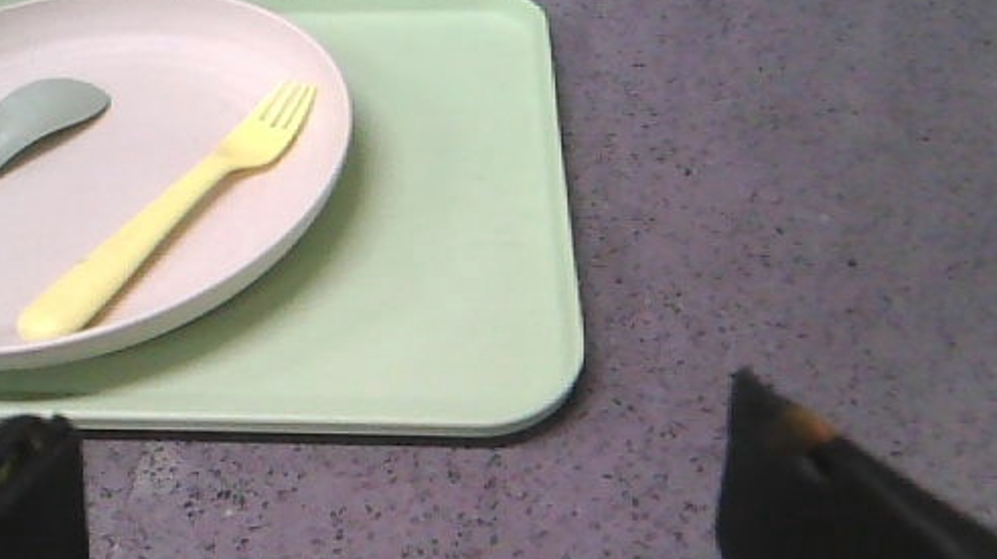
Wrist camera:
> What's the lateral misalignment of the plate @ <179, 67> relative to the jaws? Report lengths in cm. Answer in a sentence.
Seen from the wrist camera, the plate @ <179, 67> is offset from the fingertips by 9.5 centimetres to the left.
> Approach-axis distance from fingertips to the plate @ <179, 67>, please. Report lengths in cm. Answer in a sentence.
Along where the gripper points, the separation between its tips and the plate @ <179, 67> is 35.0 centimetres.
